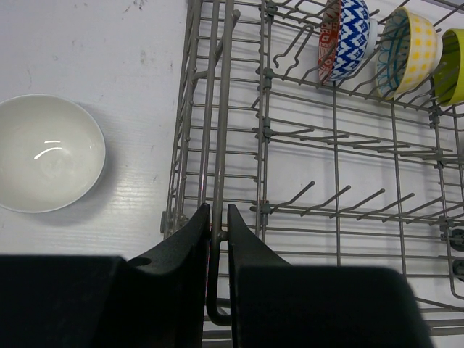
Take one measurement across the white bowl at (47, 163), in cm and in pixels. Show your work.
True span: about 11.8 cm
Edge pixels: (52, 96), (52, 210)
Span in pixels = 210 - 96 = 114 px
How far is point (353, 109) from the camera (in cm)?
44.0
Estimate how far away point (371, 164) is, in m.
0.441
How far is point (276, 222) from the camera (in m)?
0.382
